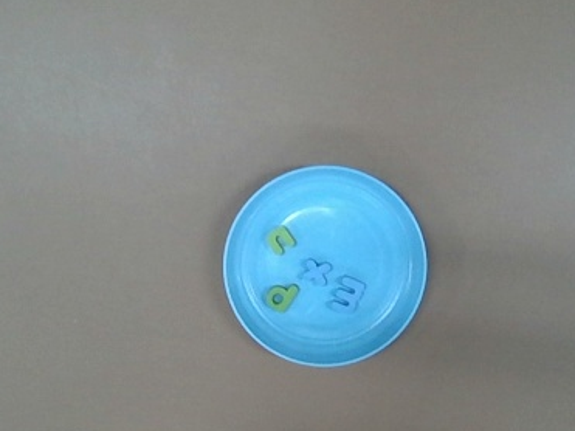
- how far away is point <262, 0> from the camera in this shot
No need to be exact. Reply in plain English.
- From the lens, point <262, 0> is about 59cm away.
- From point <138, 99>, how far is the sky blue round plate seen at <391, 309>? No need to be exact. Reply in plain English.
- The sky blue round plate seen at <391, 309> lies at a distance from point <138, 99> of about 33cm.
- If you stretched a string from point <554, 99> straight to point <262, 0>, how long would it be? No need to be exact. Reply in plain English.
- Point <554, 99> and point <262, 0> are 30cm apart.
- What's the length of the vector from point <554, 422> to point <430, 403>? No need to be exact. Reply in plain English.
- Measured point to point, point <554, 422> and point <430, 403> are 14cm apart.
